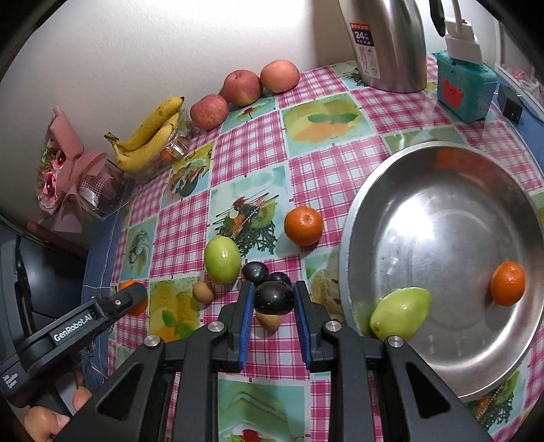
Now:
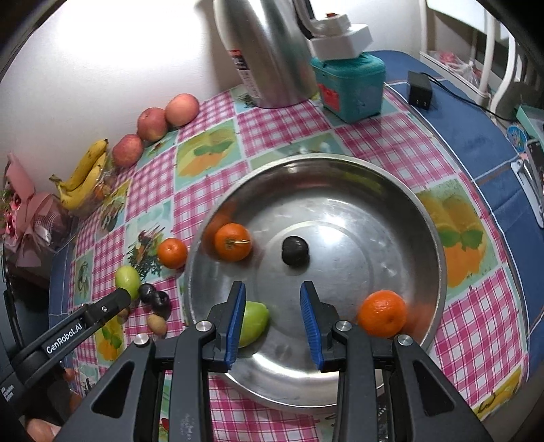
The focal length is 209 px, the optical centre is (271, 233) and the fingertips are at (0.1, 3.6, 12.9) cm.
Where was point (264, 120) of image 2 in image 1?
[385, 100]
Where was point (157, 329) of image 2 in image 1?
[271, 321]
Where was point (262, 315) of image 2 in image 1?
[428, 302]
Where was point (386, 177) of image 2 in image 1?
[515, 181]
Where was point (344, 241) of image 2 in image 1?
[483, 233]
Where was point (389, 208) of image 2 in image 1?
[509, 209]
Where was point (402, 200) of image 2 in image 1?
[523, 203]
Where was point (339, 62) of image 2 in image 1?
[466, 64]
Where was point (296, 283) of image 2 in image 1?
[450, 270]
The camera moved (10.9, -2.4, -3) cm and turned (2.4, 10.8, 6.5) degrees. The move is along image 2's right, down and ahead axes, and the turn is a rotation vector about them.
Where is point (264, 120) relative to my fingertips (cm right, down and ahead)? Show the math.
In image 1: (385, 100)
Lens distortion: too large to triangulate
Estimated depth ≈ 28.7 cm
Right of the camera ≈ -1.1 cm
Down from the camera ≈ -17.4 cm
Offset = (right, down, depth) − fingertips = (-1.1, -17.4, 28.7) − (0.1, 3.6, 12.9) = (-1.2, -21.0, 15.8) cm
Is that point where the fingertips would close? no
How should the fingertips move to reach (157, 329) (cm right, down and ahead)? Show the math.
In image 1: (271, 321)
Lens distortion: too large to triangulate
Estimated depth ≈ 19.4 cm
Right of the camera ≈ -12.9 cm
Down from the camera ≈ 10.9 cm
Offset = (right, down, depth) − fingertips = (-12.9, 10.9, 19.4) − (0.1, 3.6, 12.9) = (-13.0, 7.3, 6.5) cm
Is that point where the fingertips would close? no
